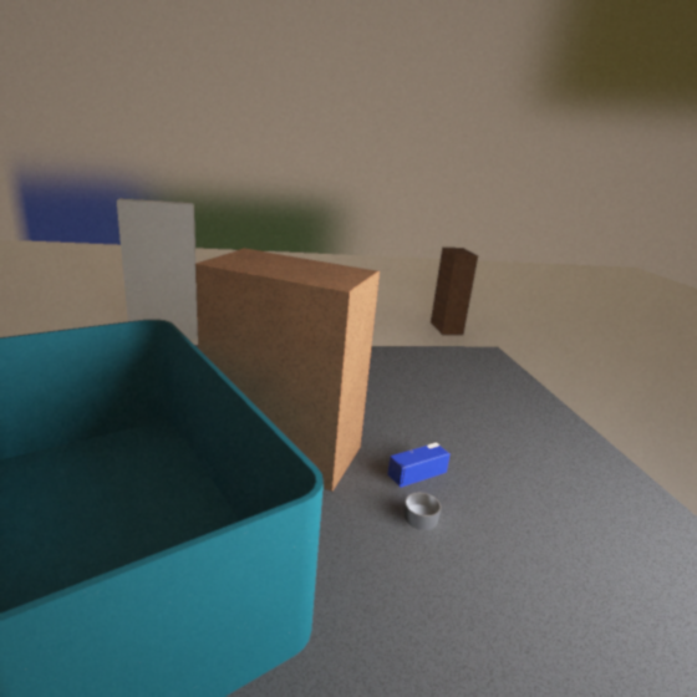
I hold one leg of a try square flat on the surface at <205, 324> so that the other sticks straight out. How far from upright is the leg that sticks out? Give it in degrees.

90 deg

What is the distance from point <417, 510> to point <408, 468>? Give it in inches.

2.1 inches

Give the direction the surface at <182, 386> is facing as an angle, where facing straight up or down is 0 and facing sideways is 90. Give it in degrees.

90 deg

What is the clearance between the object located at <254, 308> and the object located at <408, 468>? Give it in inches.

2.0 inches

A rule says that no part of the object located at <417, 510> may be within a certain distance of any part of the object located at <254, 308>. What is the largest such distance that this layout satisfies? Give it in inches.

3.3 inches

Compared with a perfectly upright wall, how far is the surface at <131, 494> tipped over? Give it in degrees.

90 deg

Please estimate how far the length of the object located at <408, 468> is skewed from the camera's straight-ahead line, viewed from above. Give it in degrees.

58 deg

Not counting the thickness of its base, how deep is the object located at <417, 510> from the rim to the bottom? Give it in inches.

0.6 inches

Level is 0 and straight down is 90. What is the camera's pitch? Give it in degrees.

23 deg

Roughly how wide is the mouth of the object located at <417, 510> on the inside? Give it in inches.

1.4 inches

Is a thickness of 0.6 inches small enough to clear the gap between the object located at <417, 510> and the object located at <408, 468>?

Yes

